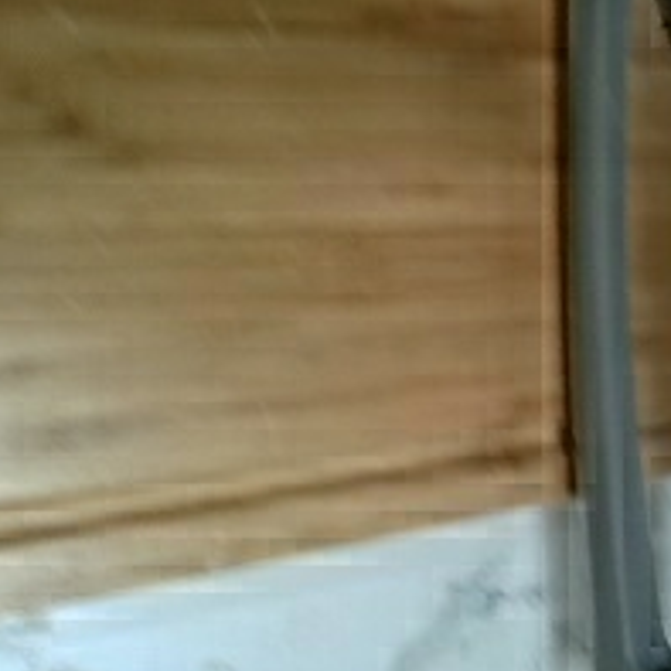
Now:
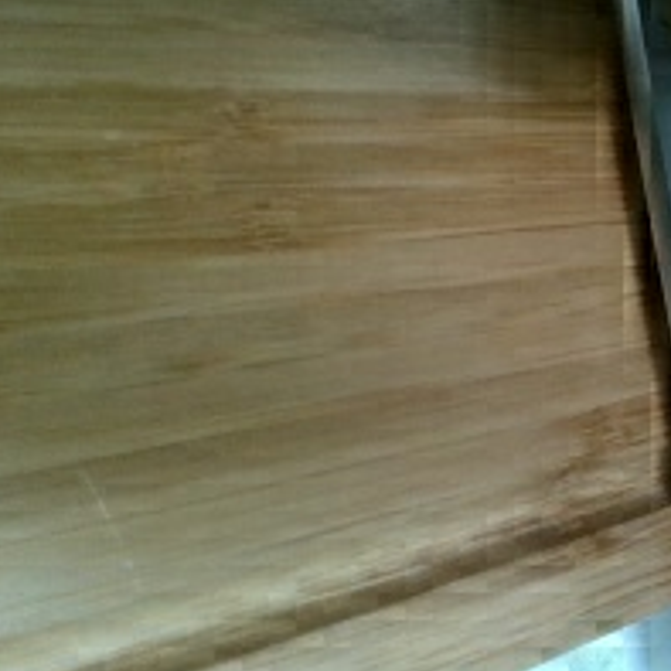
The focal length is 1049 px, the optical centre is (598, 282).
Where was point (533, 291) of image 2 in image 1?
[492, 326]
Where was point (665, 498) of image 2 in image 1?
[553, 448]
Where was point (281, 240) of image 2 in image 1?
[356, 296]
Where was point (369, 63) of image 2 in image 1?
[413, 200]
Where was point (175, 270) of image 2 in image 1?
[304, 310]
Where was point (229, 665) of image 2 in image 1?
[313, 499]
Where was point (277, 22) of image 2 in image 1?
[366, 181]
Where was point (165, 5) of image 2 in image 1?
[310, 176]
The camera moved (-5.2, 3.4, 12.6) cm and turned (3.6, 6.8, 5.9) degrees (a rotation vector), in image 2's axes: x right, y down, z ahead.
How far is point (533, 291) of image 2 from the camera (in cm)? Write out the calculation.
Same point in image 1: (492, 326)
Lens distortion: small
Corrected for the turn = (492, 326) rotated by (-3.6, -6.8, -5.9) degrees = (372, 411)
Parallax in x = 372 - 533 = -161 px
Pixels from centre = 372 - 598 = -226 px
Depth = (focal length * move right - pixels from centre * move ahead) / parallax = (1049 * (-5.2) - (-226) * 12.6) / (-161) = (-5454.8 - (-2847.6)) / (-161) = -2607.2 / (-161) = 16.2 cm
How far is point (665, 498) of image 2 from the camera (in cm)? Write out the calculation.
Same point in image 1: (553, 448)
Lens distortion: small
Corrected for the turn = (553, 448) rotated by (-3.6, -6.8, -5.9) degrees = (447, 529)
Parallax in x = 447 - 665 = -218 px
Pixels from centre = 447 - 598 = -151 px
Depth = (focal length * move right - pixels from centre * move ahead) / parallax = (1049 * (-5.2) - (-151) * 12.6) / (-218) = (-5454.8 - (-1902.6)) / (-218) = -3552.2 / (-218) = 16.3 cm
